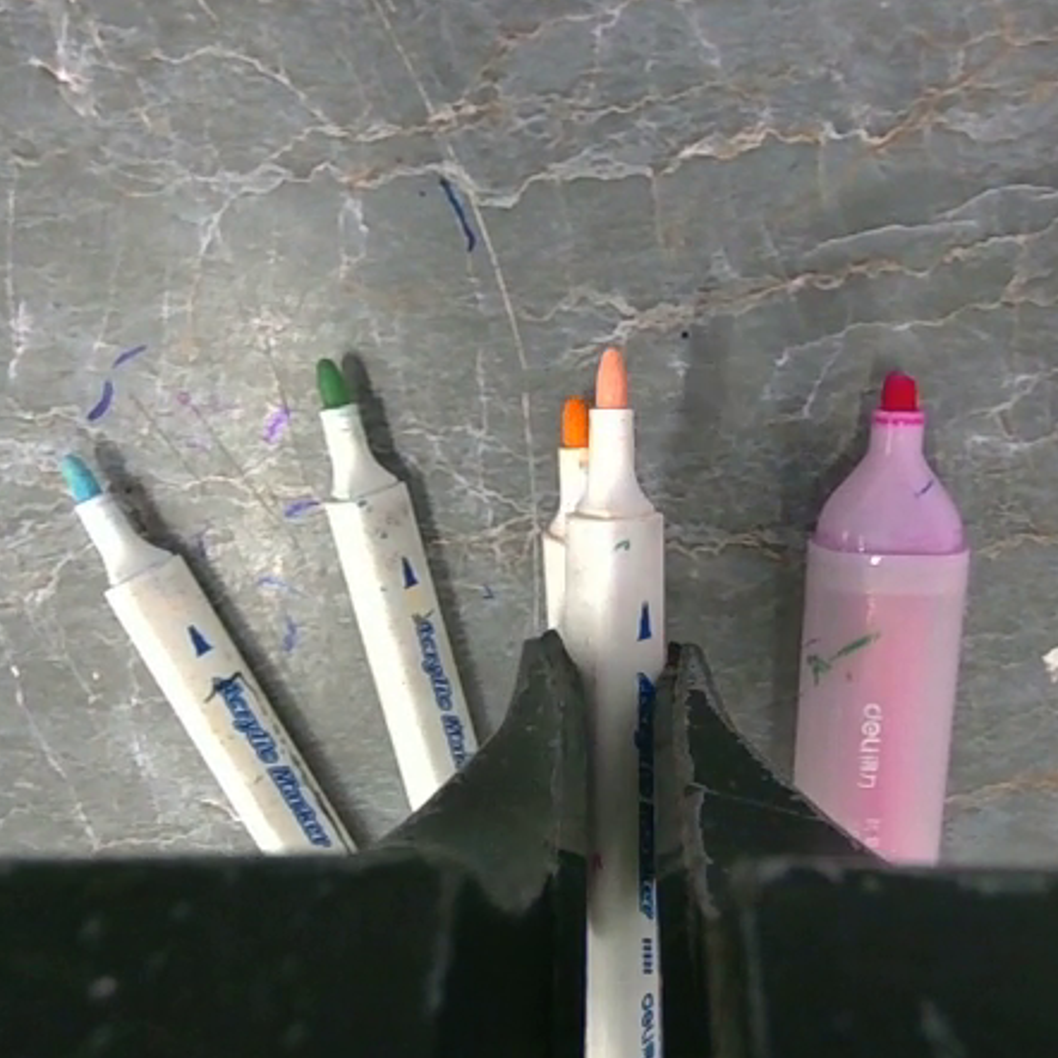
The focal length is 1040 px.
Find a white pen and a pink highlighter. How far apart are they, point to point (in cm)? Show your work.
White pen: pixel (156, 597), depth ≈ 16.0 cm
Pink highlighter: pixel (889, 556), depth ≈ 15.0 cm
Difference in the image plane ≈ 11.1 cm
Depth difference = 16.0 − 15.0 = 1.0 cm
Distance = √(difference in the image plane² + depth difference²) = √(11.1² + 1.0²) = 11.1 cm
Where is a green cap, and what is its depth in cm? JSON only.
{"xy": [331, 386], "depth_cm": 15.4}
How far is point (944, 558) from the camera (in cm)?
15.0
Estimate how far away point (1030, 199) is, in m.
0.15
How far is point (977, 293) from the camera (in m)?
0.15
